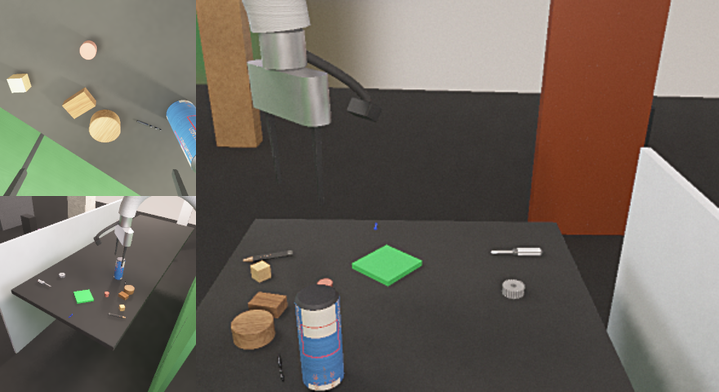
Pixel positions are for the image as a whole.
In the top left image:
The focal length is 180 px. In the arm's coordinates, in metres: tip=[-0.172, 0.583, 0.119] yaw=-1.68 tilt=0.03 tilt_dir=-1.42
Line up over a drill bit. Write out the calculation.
Drill bit: pixel (147, 125)
Where the gripper would land: (106, 76)
Gap right in the picture ~ 0.079 m
Gap up in the picture ~ -0.096 m
Picture right, in the arm's axes = (cos(yaw), sin(yaw)) = (cos(-1.68), sin(-1.68)) = (-0.109, -0.994)
Picture up, in the arm's axes = (-sin(yaw), cos(yaw)) = (0.994, -0.109)
Move = gap right * picture right + gap up * picture up = 0.079 * (-0.109, -0.994) + (-0.096) * (0.994, -0.109) = (-0.104, -0.068) m
Goal = tip + move = (-0.172, 0.583) + (-0.104, -0.068) = (-0.276, 0.515) m
Distance to move = sqrt((-0.104)**2 + (-0.068)**2) = 0.124 m
Lined up before the move (within 0.02 m)? 0.124 >= 0.02, so no
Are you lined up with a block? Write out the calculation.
Block: pixel (79, 103)
Where the gripper would land: (106, 76)
Gap right in the picture ~ -0.046 m
Gap up in the picture ~ -0.039 m
Picture right, in the arm's axes = (cos(yaw), sin(yaw)) = (cos(-1.68), sin(-1.68)) = (-0.109, -0.994)
Picture up, in the arm's axes = (-sin(yaw), cos(yaw)) = (0.994, -0.109)
Move = gap right * picture right + gap up * picture up = -0.046 * (-0.109, -0.994) + (-0.039) * (0.994, -0.109) = (-0.034, 0.050) m
Goal = tip + move = (-0.172, 0.583) + (-0.034, 0.050) = (-0.206, 0.633) m
Distance to move = sqrt((-0.034)**2 + 0.050**2) = 0.060 m
Lined up (within 0.02 m)? 0.060 >= 0.02, so no
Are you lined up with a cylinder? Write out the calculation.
Cylinder: pixel (88, 50)
Where the gripper would land: (106, 76)
Gap right in the picture ~ -0.024 m
Gap up in the picture ~ 0.048 m
Picture right, in the arm's axes = (cos(yaw), sin(yaw)) = (cos(-1.68), sin(-1.68)) = (-0.109, -0.994)
Picture up, in the arm's axes = (-sin(yaw), cos(yaw)) = (0.994, -0.109)
Move = gap right * picture right + gap up * picture up = -0.024 * (-0.109, -0.994) + 0.048 * (0.994, -0.109) = (0.050, 0.019) m
Goal = tip + move = (-0.172, 0.583) + (0.050, 0.019) = (-0.122, 0.602) m
Distance to move = sqrt(0.050**2 + 0.019**2) = 0.053 m
Lined up (within 0.02 m)? 0.053 >= 0.02, so no
